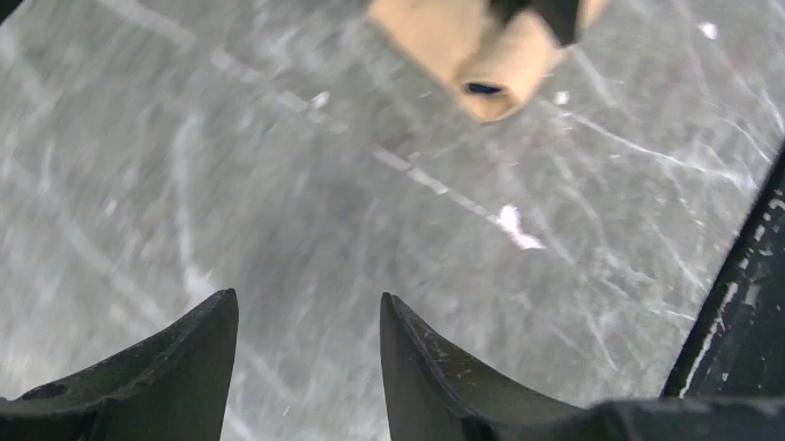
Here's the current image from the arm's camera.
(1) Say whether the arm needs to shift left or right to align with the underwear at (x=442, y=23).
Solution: right
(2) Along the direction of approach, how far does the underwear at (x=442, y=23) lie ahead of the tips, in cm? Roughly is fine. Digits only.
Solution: 19
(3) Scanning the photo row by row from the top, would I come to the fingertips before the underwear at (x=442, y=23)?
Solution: no
